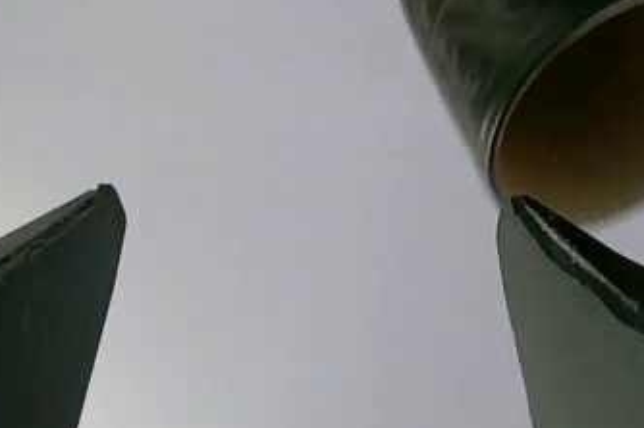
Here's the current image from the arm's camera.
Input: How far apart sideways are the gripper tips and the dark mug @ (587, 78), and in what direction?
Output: Right: 2.7 in.
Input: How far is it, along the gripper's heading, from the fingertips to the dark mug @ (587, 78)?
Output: About 2.0 in.
